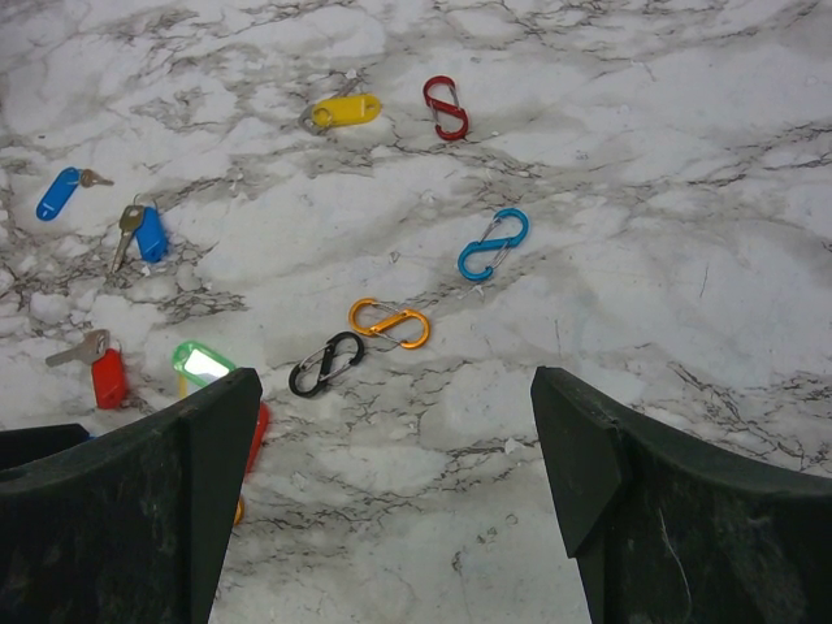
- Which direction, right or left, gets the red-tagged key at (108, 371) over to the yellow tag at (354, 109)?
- right
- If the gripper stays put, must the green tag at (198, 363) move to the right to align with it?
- yes
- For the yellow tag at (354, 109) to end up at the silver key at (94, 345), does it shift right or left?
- left
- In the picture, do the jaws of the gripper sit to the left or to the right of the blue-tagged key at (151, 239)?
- right
